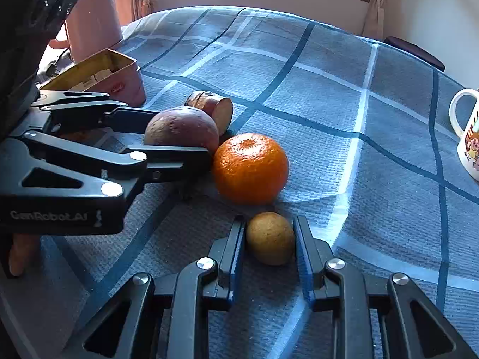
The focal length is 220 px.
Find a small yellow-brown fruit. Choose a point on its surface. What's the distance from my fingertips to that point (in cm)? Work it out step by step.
Where the fingertips would meet: pixel (270, 225), depth ≈ 12.9 cm
Small yellow-brown fruit: pixel (270, 238), depth ≈ 10.0 cm
Ahead = object depth - fingertip depth = 10.0 - 12.9 = -2.9 cm
Right of the fingertips ≈ 0.0 cm
Down from the fingertips ≈ -0.2 cm
Straight-line distance = √(ahead² + right² + down²) = √((-2.9)² + 0.0² + (-0.2)²) = 2.9 cm
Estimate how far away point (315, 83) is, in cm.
24.5
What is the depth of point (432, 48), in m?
1.45
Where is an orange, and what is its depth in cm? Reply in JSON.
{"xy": [250, 168], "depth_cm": 11.4}
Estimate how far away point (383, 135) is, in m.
0.19
